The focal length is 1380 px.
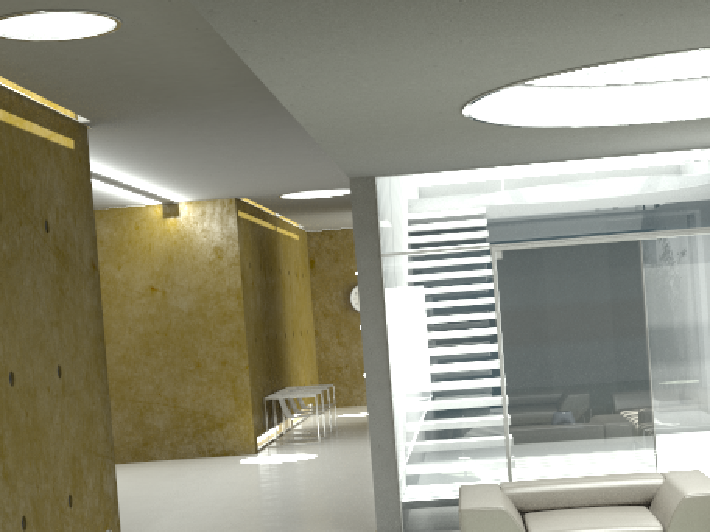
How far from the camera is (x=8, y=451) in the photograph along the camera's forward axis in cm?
829

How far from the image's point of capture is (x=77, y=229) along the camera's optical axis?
10.3 meters

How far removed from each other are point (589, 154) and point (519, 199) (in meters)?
0.62

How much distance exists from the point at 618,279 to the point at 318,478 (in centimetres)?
526

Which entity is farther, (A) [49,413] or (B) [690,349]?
(B) [690,349]

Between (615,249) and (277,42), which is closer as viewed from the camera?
(277,42)

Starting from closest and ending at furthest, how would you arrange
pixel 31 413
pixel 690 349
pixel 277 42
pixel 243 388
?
pixel 277 42 < pixel 31 413 < pixel 690 349 < pixel 243 388

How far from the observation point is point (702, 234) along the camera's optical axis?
10.1 metres

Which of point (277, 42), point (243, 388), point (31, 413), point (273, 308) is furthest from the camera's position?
point (273, 308)

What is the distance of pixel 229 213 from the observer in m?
17.7

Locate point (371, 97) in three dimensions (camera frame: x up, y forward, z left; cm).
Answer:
(80, 660, -8)

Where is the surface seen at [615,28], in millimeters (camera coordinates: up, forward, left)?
(911, 5402, -1005)

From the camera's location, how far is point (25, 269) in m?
8.95

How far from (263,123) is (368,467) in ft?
16.6

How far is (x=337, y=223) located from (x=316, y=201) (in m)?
4.79

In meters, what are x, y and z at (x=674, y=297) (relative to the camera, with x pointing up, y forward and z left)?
(-0.24, 10.13, -2.34)

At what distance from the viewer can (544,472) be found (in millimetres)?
10166

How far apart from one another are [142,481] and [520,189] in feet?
22.8

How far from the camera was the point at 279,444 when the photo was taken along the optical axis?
18783 millimetres

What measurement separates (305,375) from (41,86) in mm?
15093

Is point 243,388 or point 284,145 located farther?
point 243,388

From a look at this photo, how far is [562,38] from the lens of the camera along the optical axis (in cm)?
551

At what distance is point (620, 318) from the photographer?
10151 mm
